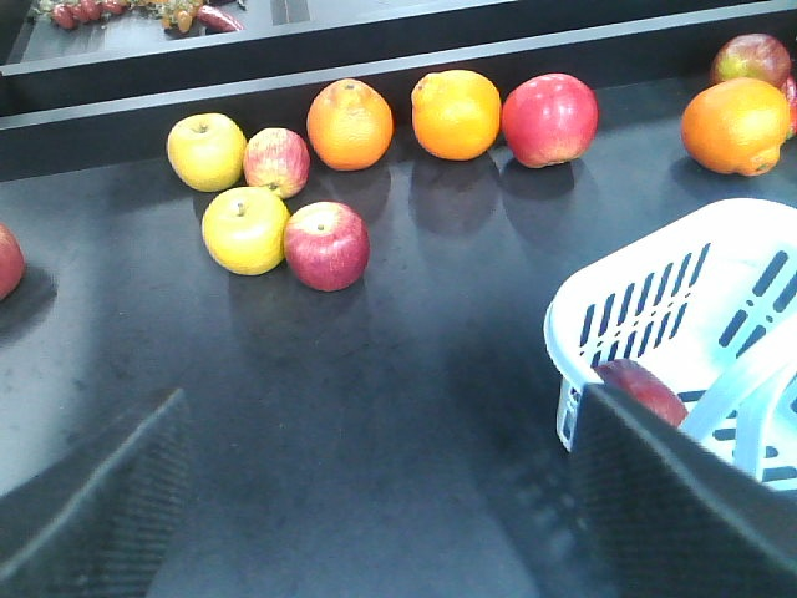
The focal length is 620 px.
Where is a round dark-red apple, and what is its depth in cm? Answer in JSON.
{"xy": [549, 112], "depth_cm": 59.8}
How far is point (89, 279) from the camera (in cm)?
60.8
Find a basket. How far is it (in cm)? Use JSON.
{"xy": [693, 302], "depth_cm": 46.6}
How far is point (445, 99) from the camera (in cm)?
62.1
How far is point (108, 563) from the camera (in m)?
0.086
